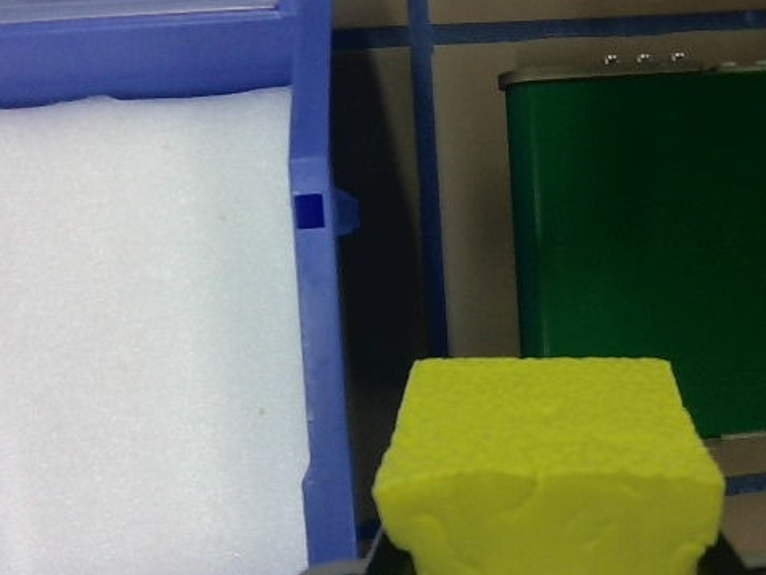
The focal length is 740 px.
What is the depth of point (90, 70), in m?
0.304
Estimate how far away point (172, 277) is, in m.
0.323
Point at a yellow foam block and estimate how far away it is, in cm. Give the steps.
Position in the image: (549, 488)
Edge pixels: (375, 498), (721, 498)
Span in pixels = 721 - 375 = 346 px
True span ≈ 5.6 cm
Distance = focal length · true span / span in pixels = 740 · 5.6 / 346 = 12.0 cm
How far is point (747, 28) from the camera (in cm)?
37.5
